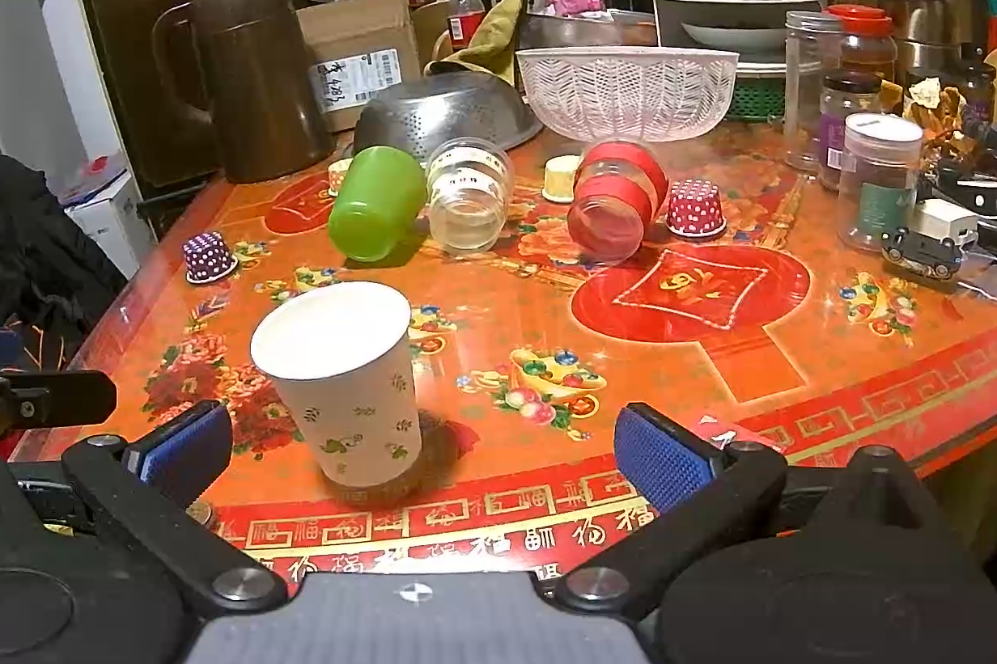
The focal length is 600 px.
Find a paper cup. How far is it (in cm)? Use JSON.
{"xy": [344, 383], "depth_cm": 22.2}
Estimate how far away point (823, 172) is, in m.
0.43
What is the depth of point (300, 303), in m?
0.27
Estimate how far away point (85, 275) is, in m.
1.05
